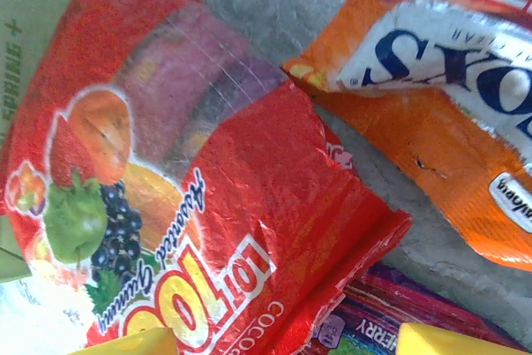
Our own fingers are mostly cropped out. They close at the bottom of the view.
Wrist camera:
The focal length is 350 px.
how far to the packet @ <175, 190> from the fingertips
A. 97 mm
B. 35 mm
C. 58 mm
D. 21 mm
C
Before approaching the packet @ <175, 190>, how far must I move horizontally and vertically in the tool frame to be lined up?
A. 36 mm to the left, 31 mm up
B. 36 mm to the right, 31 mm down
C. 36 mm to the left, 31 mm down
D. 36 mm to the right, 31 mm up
A
